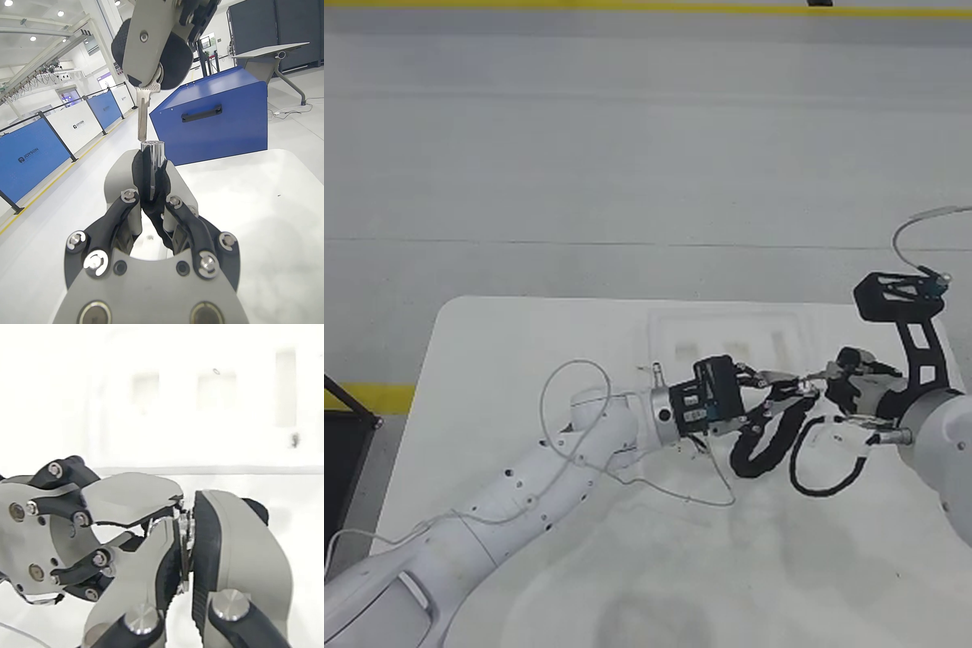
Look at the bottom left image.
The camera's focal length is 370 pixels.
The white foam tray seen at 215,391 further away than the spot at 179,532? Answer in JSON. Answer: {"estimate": true}
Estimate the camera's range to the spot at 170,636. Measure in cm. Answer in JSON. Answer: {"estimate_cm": 44.7}
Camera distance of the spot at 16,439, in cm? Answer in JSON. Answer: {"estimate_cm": 55.7}
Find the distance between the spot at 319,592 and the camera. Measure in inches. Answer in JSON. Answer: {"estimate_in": 16.0}
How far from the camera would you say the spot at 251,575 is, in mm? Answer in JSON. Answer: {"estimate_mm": 94}
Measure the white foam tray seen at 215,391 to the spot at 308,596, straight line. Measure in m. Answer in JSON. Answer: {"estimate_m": 0.274}
